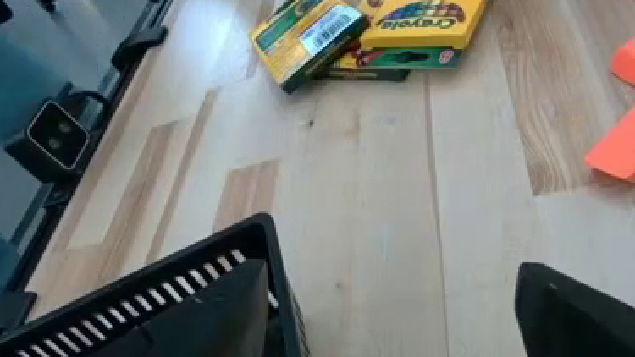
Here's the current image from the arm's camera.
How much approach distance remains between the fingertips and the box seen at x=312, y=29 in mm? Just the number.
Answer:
299
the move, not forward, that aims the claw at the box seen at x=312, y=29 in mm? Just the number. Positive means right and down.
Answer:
[-31, -26]
